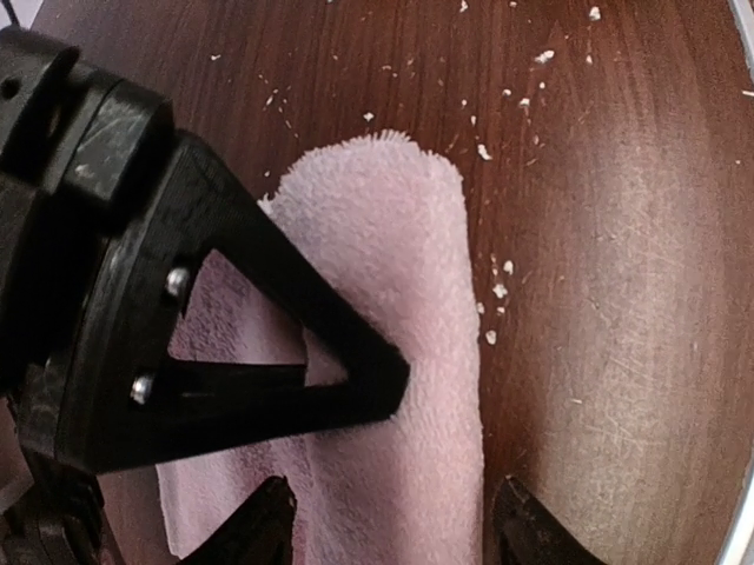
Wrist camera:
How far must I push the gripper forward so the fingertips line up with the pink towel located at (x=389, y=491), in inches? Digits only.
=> 0.7
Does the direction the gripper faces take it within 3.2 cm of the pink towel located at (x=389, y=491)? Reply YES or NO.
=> YES
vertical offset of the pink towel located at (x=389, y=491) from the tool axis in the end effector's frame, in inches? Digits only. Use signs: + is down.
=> 0.8
